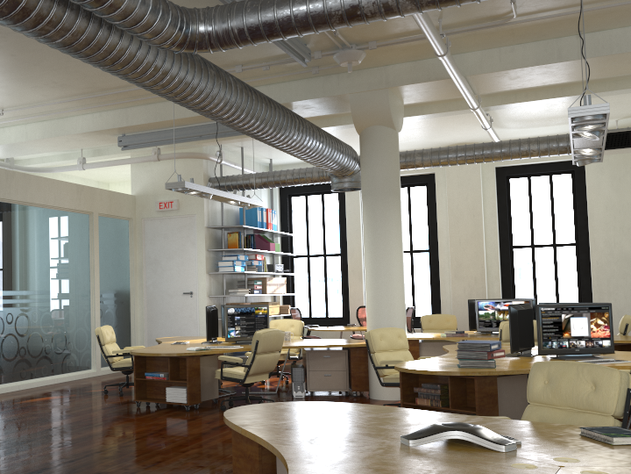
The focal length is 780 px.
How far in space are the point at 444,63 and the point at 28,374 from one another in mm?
7728

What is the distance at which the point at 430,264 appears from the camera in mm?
17800

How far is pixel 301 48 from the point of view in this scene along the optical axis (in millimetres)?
9360

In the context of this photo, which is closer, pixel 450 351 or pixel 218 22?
pixel 218 22

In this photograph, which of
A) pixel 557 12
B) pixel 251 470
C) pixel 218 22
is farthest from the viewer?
pixel 557 12

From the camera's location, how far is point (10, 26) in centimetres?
504

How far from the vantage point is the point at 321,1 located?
575 cm

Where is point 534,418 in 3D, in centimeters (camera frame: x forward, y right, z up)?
(513, 128, -110)

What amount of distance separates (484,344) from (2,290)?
7343 millimetres

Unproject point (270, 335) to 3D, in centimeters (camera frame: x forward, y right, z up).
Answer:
(964, -55, -121)

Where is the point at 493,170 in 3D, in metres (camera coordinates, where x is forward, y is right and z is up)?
(17.25, 3.52, 1.35)

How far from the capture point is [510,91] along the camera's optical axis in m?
12.9

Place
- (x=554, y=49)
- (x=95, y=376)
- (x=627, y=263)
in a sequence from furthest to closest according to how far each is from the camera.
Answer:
(x=627, y=263), (x=95, y=376), (x=554, y=49)

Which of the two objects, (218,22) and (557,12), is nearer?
(218,22)

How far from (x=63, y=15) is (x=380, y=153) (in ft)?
21.1

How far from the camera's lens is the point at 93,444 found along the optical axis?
24.2 ft

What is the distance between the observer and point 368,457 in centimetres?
351

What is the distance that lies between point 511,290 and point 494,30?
842cm

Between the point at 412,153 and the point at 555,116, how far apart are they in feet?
9.74

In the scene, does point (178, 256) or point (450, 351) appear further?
point (178, 256)

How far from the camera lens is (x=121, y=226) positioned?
15.1 meters

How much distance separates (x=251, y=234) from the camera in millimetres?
16227

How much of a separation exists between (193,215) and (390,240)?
5.28 meters
